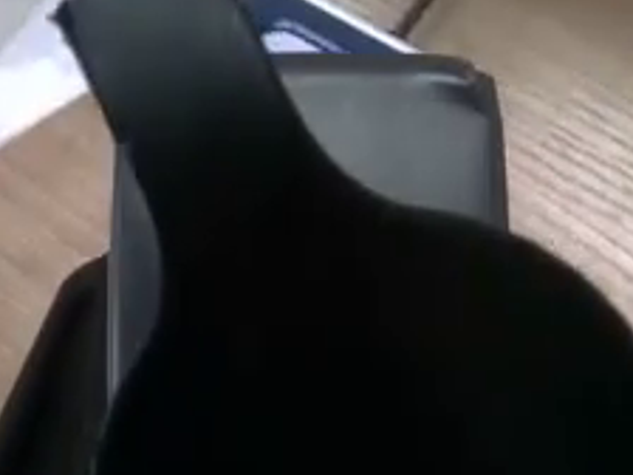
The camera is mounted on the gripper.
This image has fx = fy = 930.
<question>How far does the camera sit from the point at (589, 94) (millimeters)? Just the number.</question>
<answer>377</answer>
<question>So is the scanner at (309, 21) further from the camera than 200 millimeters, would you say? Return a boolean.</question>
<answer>True</answer>
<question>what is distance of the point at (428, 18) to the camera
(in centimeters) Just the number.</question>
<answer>38.4</answer>
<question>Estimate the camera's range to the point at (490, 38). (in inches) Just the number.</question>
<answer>15.0</answer>
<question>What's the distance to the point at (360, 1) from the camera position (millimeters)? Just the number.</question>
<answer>385</answer>
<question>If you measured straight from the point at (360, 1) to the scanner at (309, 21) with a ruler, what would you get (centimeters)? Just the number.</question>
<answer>6.6</answer>
